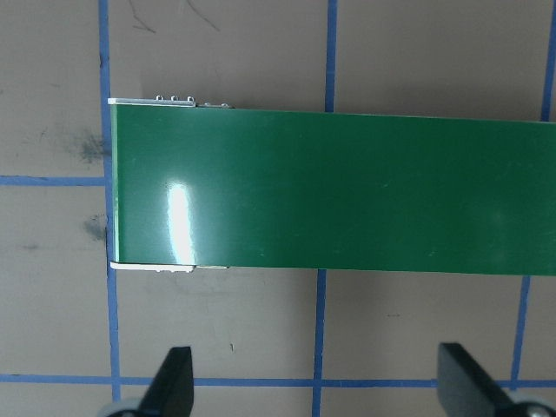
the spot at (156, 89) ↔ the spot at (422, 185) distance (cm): 29
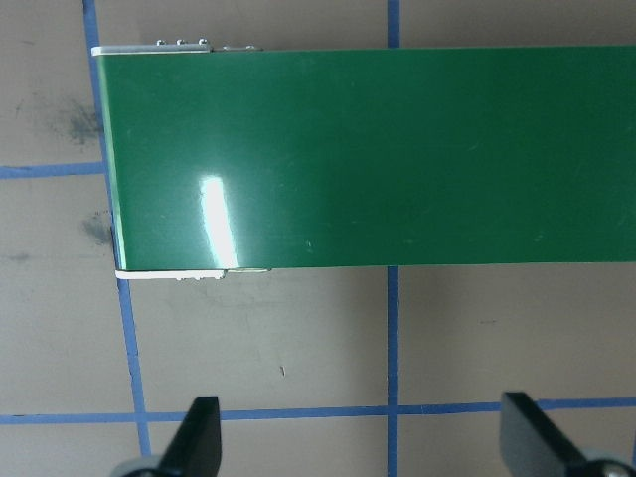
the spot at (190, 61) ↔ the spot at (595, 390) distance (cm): 45
